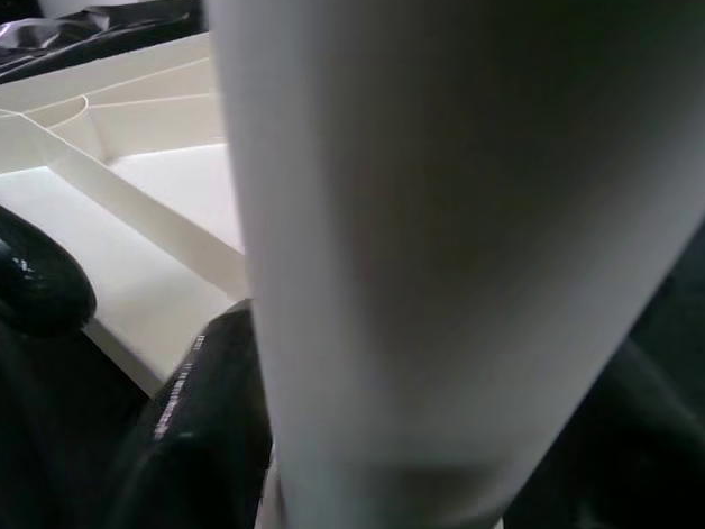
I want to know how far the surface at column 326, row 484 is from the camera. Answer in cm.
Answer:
6.1 centimetres
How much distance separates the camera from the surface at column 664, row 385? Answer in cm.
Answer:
6.1 centimetres
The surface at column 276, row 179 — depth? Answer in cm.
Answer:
5.1 centimetres
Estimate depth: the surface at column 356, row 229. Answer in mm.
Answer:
49 millimetres
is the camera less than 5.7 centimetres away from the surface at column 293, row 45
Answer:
yes
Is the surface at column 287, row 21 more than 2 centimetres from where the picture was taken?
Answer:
yes
